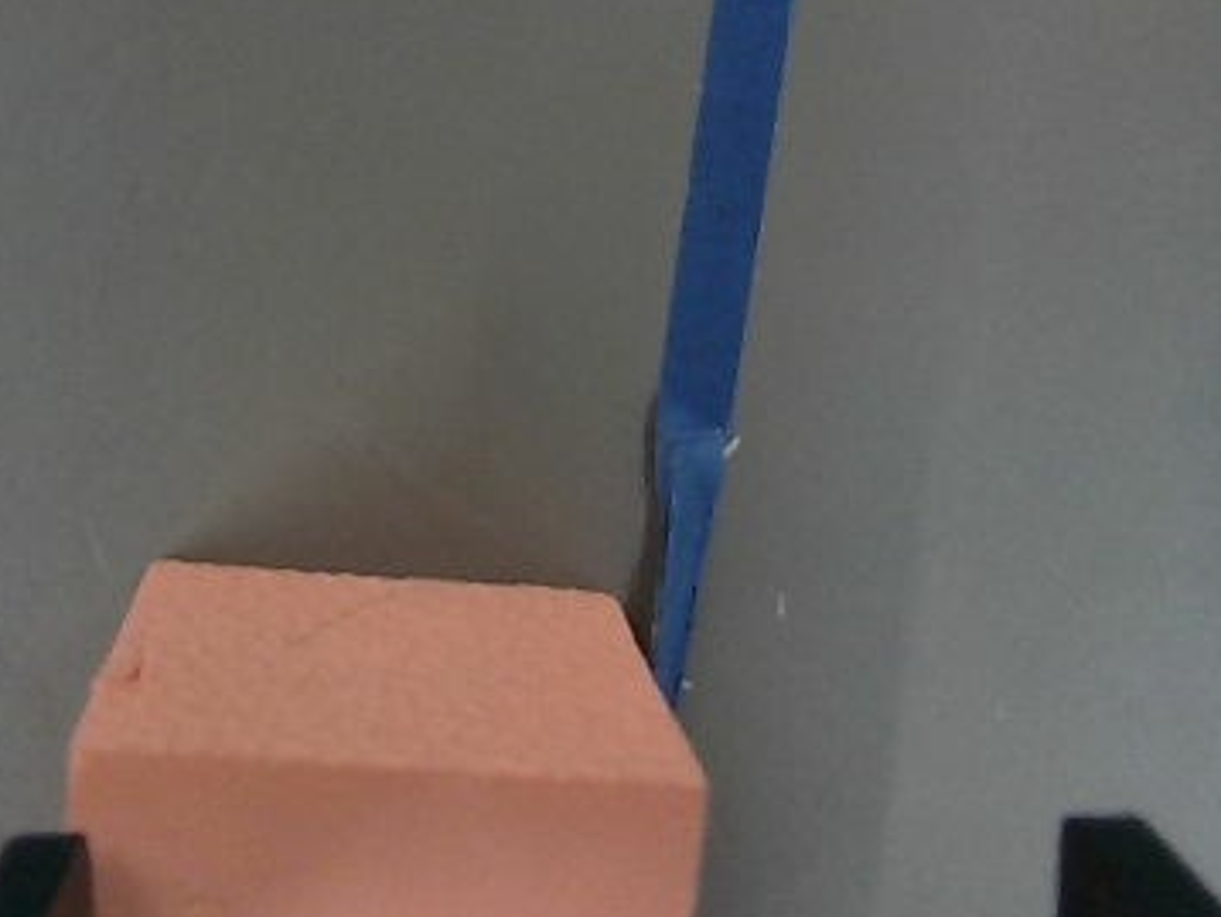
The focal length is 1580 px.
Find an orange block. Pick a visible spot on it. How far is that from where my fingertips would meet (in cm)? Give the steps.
Where the fingertips would meet: pixel (564, 862), depth ≈ 16.0 cm
Orange block: pixel (393, 830), depth ≈ 14.0 cm
Forward = object depth - fingertip depth = 14.0 - 16.0 = -2.0 cm
Right of the fingertips ≈ -1.7 cm
Down from the fingertips ≈ -1.0 cm
Straight-line distance = √(forward² + right² + down²) = √((-2.0)² + (-1.7)² + (-1.0)²) = 2.8 cm
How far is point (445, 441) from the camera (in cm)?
19.9
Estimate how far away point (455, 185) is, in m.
0.195
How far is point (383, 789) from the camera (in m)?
0.141
